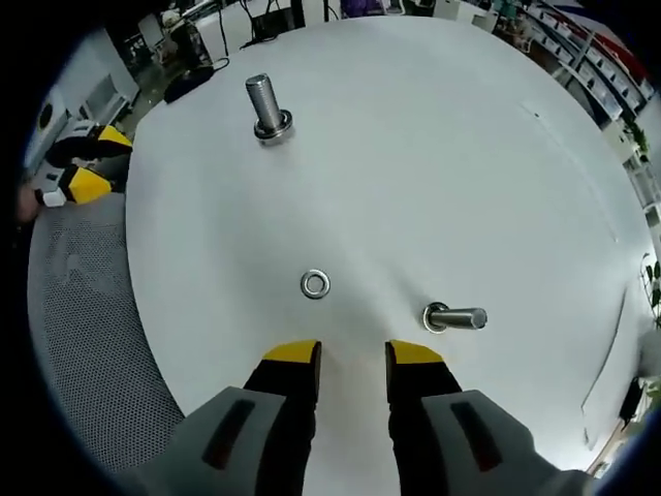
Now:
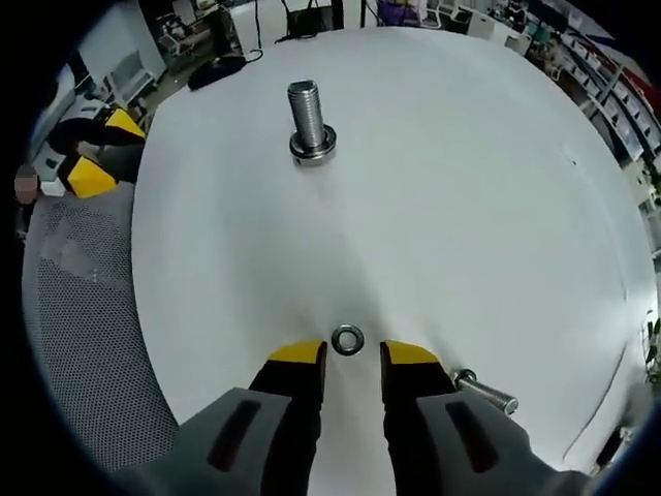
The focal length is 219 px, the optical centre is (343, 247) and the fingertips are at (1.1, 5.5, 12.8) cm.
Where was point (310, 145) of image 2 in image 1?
[270, 126]
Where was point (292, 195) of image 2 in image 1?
[260, 171]
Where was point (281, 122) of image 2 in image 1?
[246, 115]
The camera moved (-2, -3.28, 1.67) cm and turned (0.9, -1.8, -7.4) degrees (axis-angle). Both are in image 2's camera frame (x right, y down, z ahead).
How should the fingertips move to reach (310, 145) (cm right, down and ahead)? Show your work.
Same point in image 1: (270, 126)
Lens distortion: too large to triangulate
Estimated depth ~ 14.8 cm
Right of the camera ~ -2.5 cm
Down from the camera ~ -7.6 cm
From the fingertips = (right, down, depth) - fingertips = (-2.5, -7.6, 14.8) - (1.1, 5.5, 12.8) = (-3.6, -13.1, 2.0) cm
Between the fingers? no
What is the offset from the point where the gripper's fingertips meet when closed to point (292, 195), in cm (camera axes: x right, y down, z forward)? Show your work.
Same point in image 1: (260, 171)
Lens distortion: too large to triangulate
Estimated depth ~ 15.6 cm
Right of the camera ~ -3.8 cm
Down from the camera ~ -3.8 cm
From the fingertips = (right, down, depth) - fingertips = (-3.8, -3.8, 15.6) - (1.1, 5.5, 12.8) = (-4.9, -9.3, 2.8) cm
Between the fingers? no
